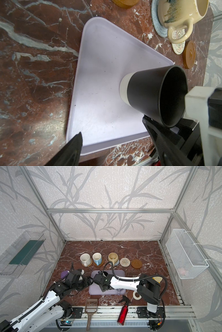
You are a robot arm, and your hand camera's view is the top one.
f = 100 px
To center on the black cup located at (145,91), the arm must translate right.
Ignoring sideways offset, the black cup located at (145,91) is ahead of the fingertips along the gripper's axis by 0.064 metres.
